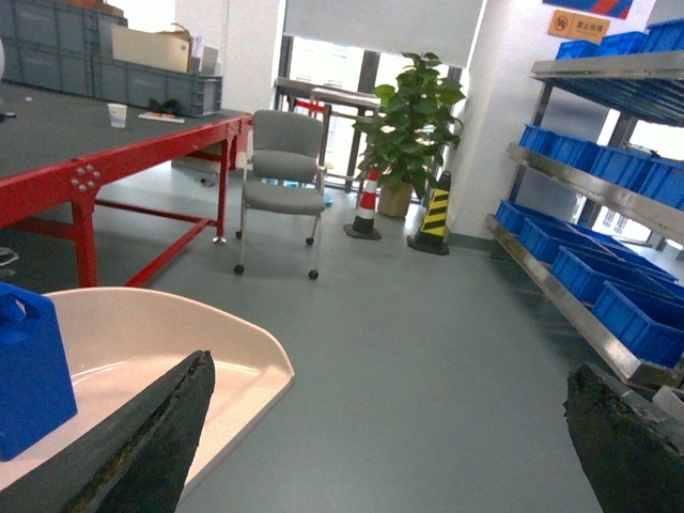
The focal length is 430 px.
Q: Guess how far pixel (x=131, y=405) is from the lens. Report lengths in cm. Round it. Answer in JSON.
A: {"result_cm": 8}
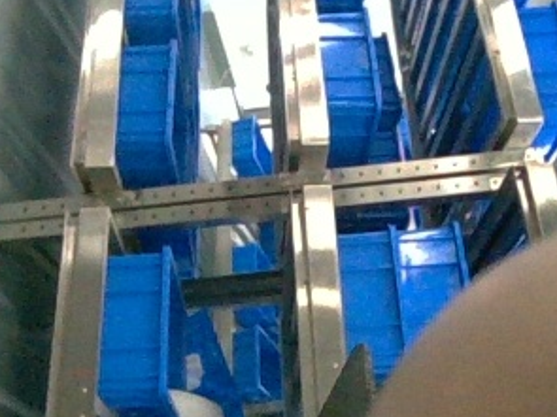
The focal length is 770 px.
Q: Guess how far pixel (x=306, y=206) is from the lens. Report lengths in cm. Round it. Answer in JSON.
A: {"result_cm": 186}
